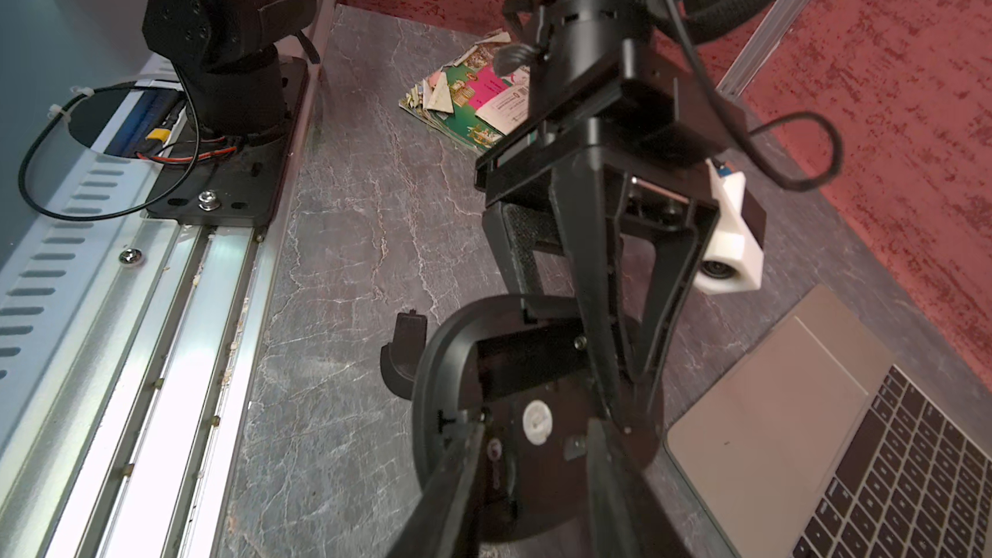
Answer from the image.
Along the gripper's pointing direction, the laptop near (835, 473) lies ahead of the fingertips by 0.125 m.
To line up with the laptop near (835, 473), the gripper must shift right.
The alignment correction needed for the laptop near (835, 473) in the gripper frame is 0.228 m right and 0.202 m down.
